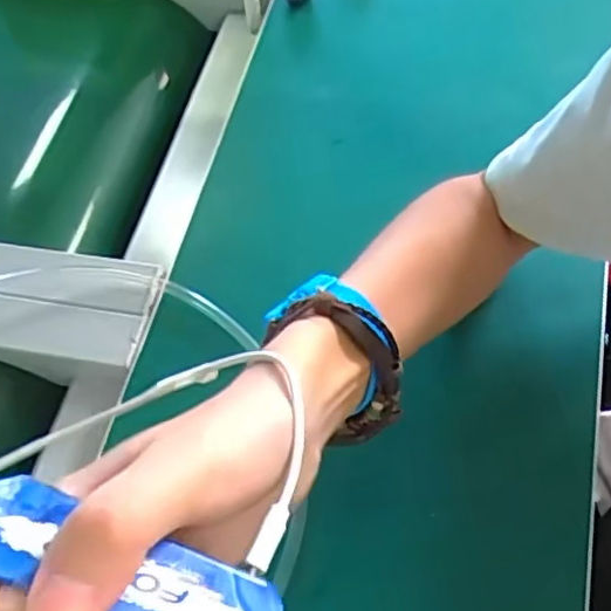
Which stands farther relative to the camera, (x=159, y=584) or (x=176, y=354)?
(x=176, y=354)

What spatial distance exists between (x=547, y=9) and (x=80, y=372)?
1135 millimetres

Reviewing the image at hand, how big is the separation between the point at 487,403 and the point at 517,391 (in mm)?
20

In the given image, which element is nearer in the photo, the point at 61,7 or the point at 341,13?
the point at 341,13

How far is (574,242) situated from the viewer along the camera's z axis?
35.6 centimetres

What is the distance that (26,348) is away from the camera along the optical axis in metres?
0.48

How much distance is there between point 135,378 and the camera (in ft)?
1.54

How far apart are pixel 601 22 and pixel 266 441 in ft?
4.77

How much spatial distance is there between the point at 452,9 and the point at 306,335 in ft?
3.08

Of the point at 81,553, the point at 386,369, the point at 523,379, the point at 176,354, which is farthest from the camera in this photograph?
the point at 176,354

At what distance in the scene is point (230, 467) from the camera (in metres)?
0.19

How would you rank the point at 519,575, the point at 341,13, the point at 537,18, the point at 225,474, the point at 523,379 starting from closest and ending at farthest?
the point at 225,474
the point at 519,575
the point at 523,379
the point at 341,13
the point at 537,18

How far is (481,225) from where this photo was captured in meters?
0.36

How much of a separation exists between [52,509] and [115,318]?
327 millimetres

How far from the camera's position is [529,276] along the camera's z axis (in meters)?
0.43

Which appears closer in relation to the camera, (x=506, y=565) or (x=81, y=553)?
(x=81, y=553)

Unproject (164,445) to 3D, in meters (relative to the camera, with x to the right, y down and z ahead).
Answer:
(-0.037, 0.038, 0.190)

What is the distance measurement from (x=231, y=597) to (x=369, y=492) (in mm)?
248

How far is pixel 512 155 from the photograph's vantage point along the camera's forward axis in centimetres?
37.0

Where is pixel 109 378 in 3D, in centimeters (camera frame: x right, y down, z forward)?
(-13.1, 5.1, 48.6)

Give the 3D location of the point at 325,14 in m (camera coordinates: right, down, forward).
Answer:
(0.020, -0.249, 0.619)

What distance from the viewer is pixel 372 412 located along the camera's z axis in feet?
0.97

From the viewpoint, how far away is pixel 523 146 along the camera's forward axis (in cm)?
36.4
